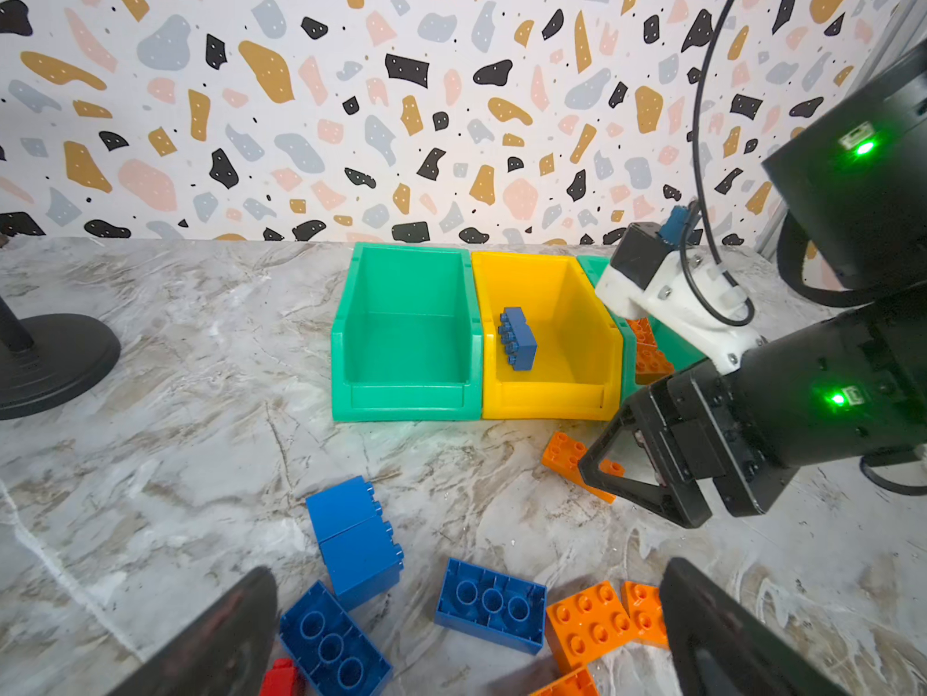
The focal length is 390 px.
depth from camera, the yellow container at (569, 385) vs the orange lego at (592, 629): farther
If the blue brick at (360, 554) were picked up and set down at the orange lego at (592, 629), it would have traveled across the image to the right.
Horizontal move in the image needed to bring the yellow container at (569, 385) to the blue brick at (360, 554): left.
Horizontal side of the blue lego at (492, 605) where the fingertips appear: left
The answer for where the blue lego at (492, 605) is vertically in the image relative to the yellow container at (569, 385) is down.
